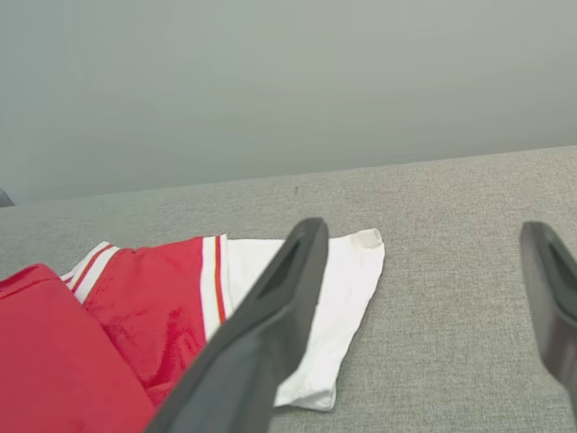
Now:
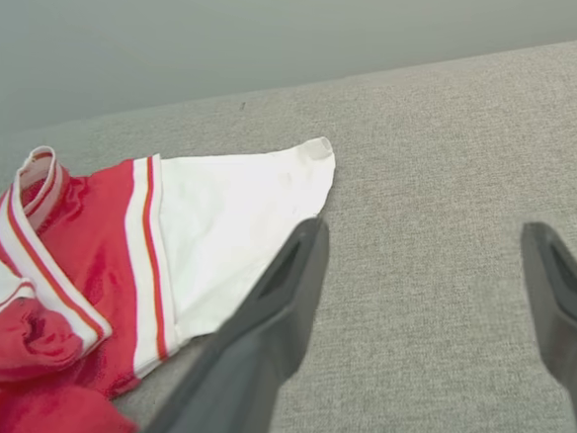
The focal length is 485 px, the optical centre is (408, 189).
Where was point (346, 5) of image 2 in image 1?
[386, 96]
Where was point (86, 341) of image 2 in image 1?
hidden
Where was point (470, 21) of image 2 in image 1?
[499, 115]
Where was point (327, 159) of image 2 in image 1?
[377, 248]
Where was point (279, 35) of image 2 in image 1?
[323, 119]
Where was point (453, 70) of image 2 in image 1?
[487, 167]
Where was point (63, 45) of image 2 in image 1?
[127, 118]
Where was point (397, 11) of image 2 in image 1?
[433, 103]
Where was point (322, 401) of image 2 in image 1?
out of view
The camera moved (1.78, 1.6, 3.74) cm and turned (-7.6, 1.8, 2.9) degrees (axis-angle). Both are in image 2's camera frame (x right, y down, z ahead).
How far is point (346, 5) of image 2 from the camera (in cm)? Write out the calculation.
Same point in image 1: (386, 96)
Lens distortion: small
Corrected for the turn = (386, 96) rotated by (7.6, -1.8, -2.9) degrees = (363, 29)
Disparity in y = 29 − 5 = 24 px
Pixels from centre = 29 − 189 = -160 px
Depth = (focal length × move down − pixels from centre × move ahead) / disparity = (485 × 1.6 − (-160) × 3.74) / 24 = (776 − (-598.4)) / 24 = 1374.4 / 24 = 57.3 cm
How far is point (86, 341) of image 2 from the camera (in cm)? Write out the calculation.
Same point in image 1: hidden, so can't triangulate
Depth ≈ 19.0 cm
